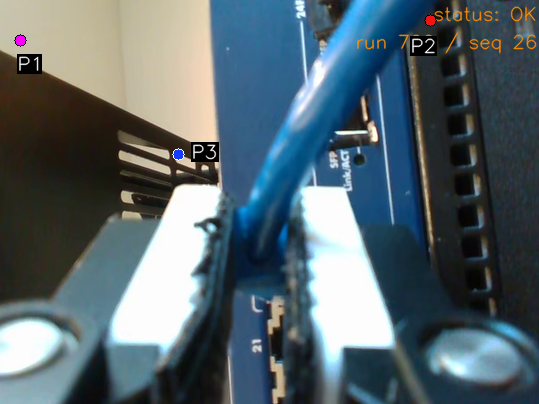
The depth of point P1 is 241.8 cm.
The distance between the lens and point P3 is 51.9 cm.
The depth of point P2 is 10.5 cm.
